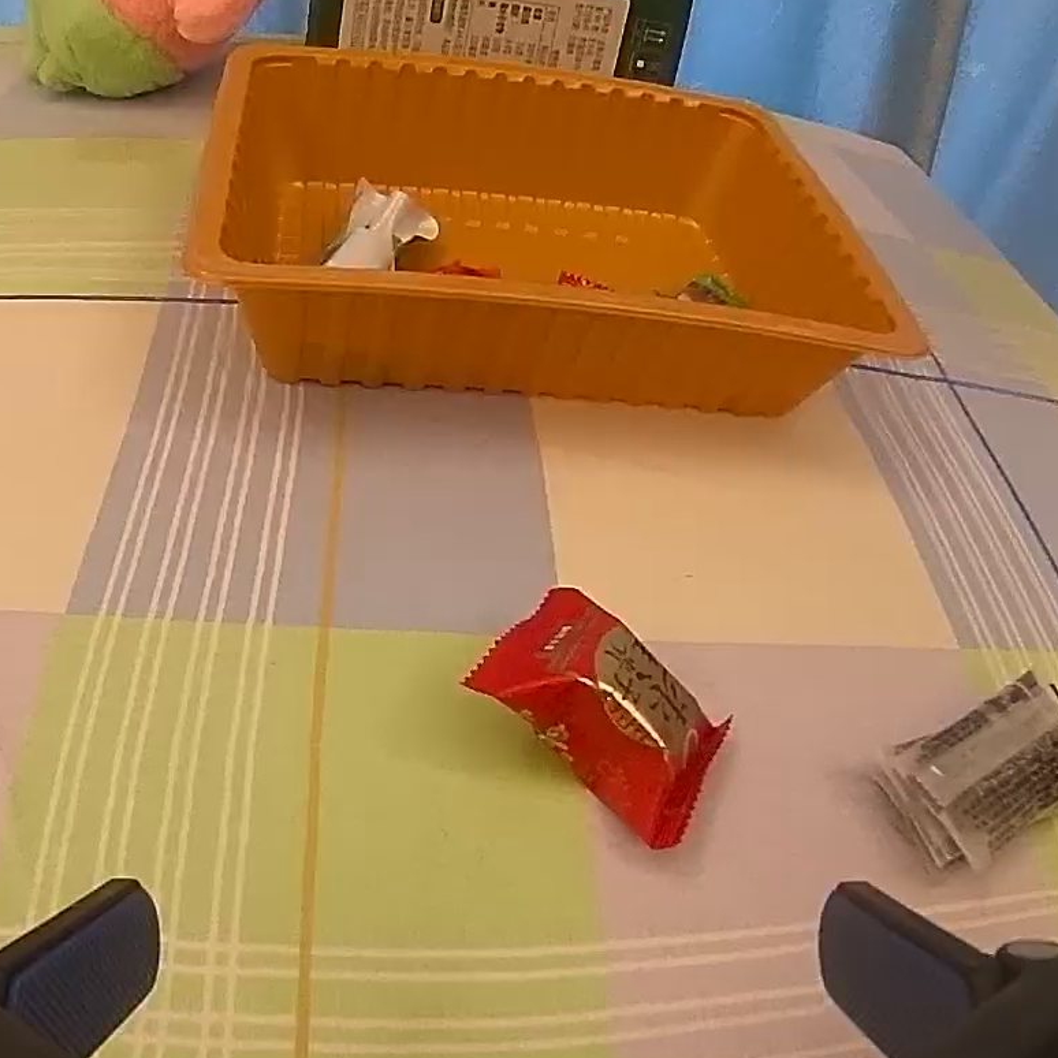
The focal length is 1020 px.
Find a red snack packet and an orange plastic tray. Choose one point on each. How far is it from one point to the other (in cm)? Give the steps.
Red snack packet: pixel (636, 736), depth ≈ 24.9 cm
Orange plastic tray: pixel (636, 187), depth ≈ 48.3 cm
Gap in the image plane ≈ 25.9 cm
Depth gap = 48.3 − 24.9 = 23.4 cm
Total distance = √(gap in the image plane² + depth gap²) = √(25.9² + 23.4²) = 34.9 cm
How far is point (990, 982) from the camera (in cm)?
9.3
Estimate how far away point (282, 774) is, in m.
0.26
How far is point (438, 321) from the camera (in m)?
0.33
